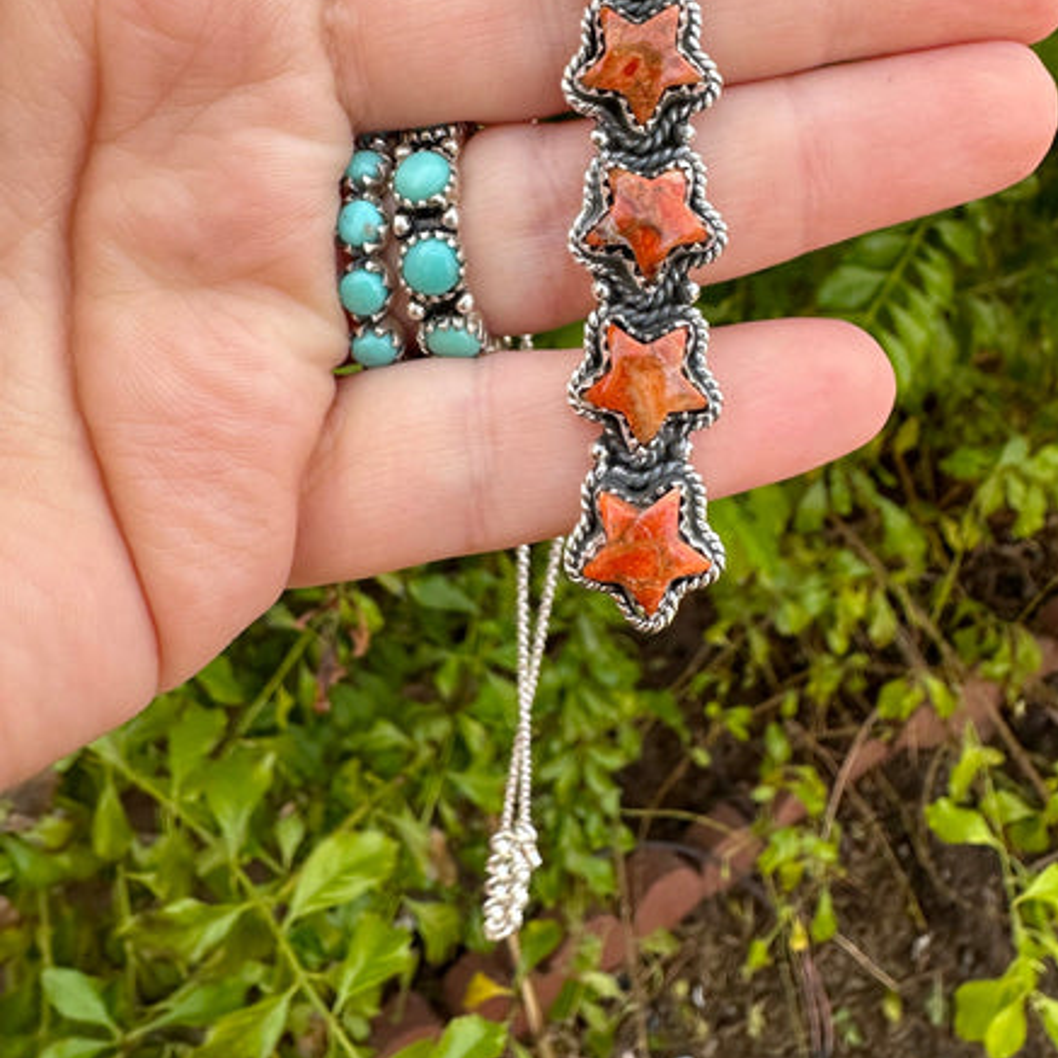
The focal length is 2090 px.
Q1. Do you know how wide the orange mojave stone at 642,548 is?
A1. The estimated width of the orange mojave stone at 642,548 is 11 mm.

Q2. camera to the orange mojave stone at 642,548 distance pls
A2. The orange mojave stone at 642,548 is at a depth of 211 mm.

